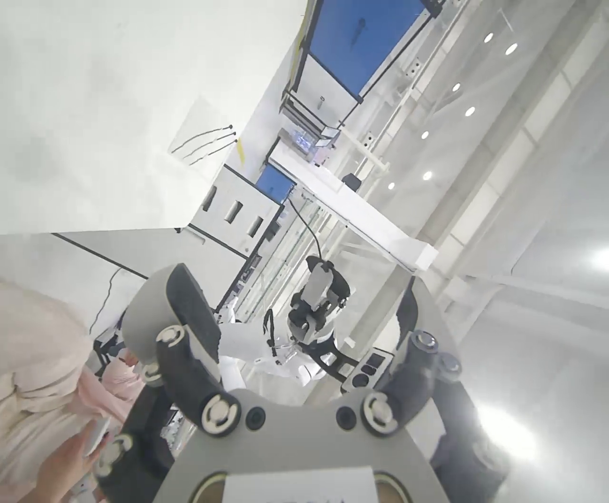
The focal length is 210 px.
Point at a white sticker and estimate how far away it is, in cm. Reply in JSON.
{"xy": [343, 484], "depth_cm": 4.7}
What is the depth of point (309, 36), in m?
2.51
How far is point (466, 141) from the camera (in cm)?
351.3
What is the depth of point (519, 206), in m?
2.85
